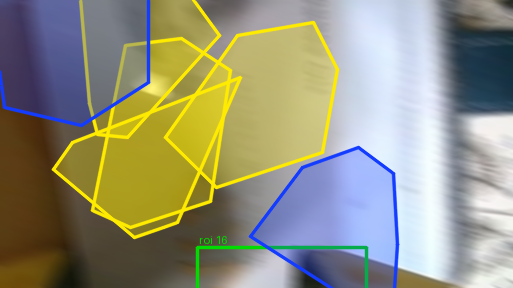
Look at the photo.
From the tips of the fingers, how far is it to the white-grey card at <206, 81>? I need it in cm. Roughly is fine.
3
